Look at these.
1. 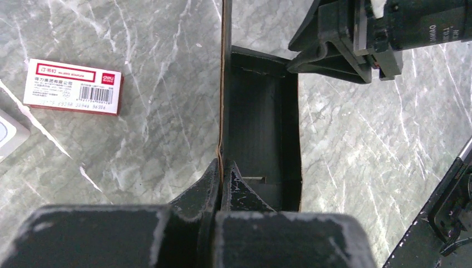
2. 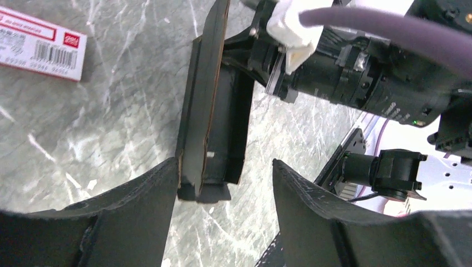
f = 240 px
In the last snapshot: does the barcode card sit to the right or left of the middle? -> left
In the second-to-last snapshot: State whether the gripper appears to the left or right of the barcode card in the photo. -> right
